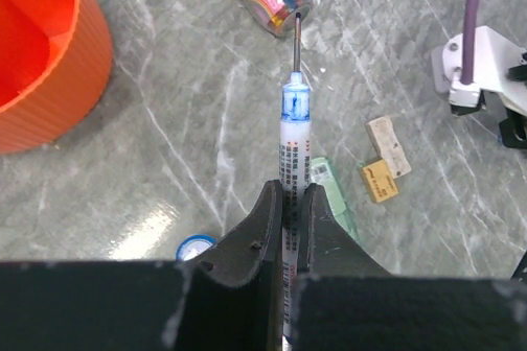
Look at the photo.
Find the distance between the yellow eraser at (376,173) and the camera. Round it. approx. 14 inches
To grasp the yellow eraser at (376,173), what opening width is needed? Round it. approx. 1 inch
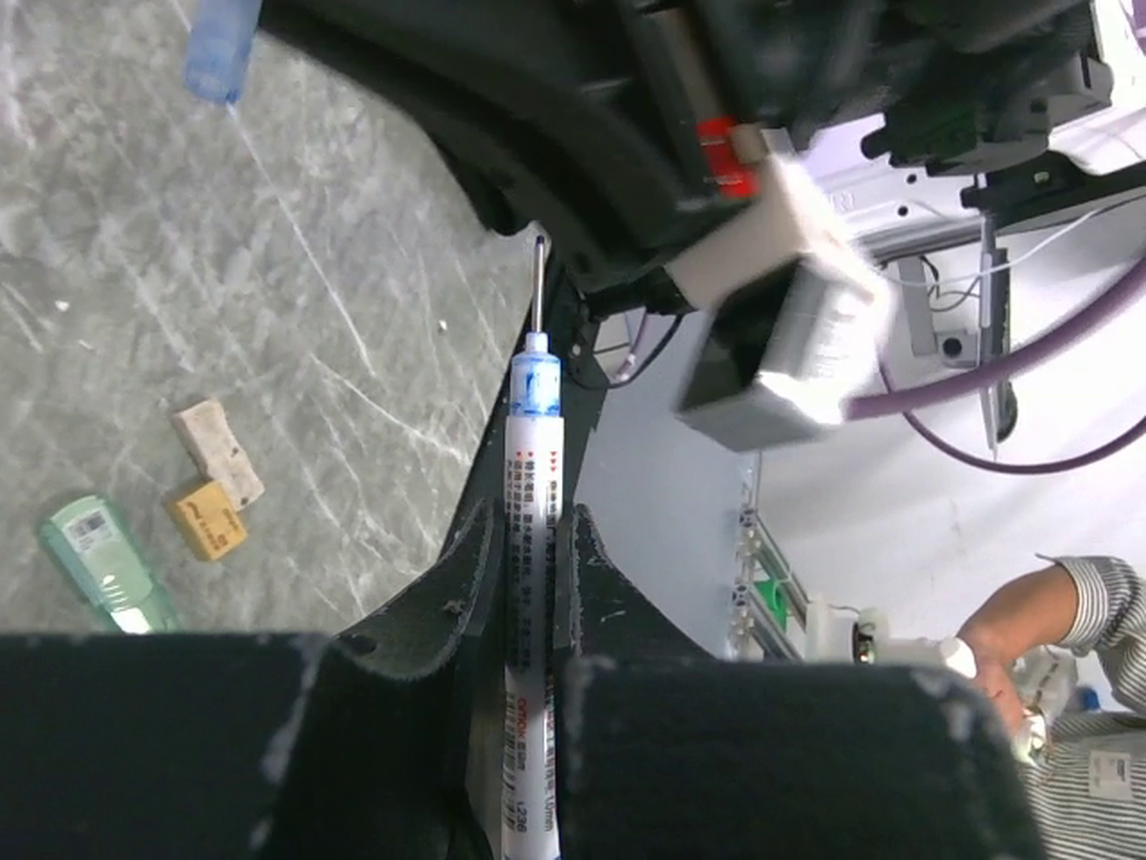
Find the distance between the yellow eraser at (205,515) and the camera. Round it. approx. 13 inches
